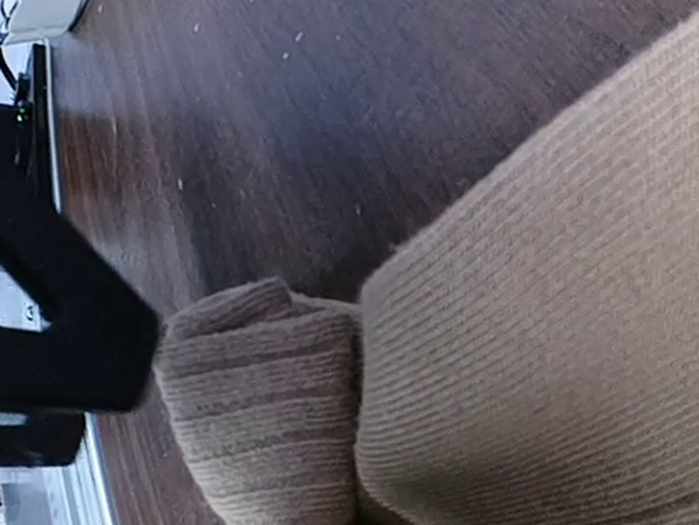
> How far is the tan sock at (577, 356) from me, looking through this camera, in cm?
Close to 6.5 centimeters.
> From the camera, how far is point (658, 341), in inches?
I'd say 2.3 inches.
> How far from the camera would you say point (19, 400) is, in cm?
Maybe 6.1 centimeters.
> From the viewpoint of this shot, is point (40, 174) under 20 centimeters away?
No
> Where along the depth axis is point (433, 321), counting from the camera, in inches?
Somewhere near 3.2 inches.
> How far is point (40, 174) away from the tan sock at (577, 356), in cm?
The distance is about 34.1 centimeters.
